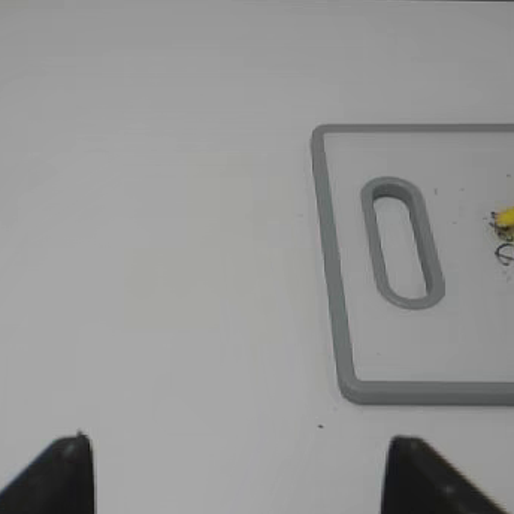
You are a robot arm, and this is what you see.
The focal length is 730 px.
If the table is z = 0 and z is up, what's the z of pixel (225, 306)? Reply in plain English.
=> It's 0cm up.
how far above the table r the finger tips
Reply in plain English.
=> The drop is 22cm.
